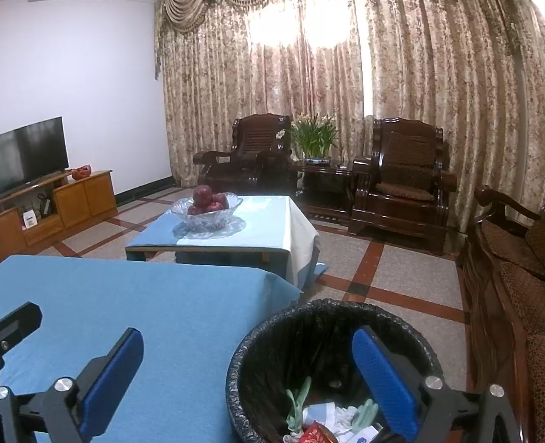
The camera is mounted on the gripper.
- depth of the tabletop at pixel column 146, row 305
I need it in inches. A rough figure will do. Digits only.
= 20
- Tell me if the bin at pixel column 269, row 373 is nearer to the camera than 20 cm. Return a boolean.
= False
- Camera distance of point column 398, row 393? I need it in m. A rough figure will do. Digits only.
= 0.07
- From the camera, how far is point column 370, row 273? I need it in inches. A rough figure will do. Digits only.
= 60
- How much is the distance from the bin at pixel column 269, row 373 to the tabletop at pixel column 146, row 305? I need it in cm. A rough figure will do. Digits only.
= 31
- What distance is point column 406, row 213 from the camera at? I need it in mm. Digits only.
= 1787
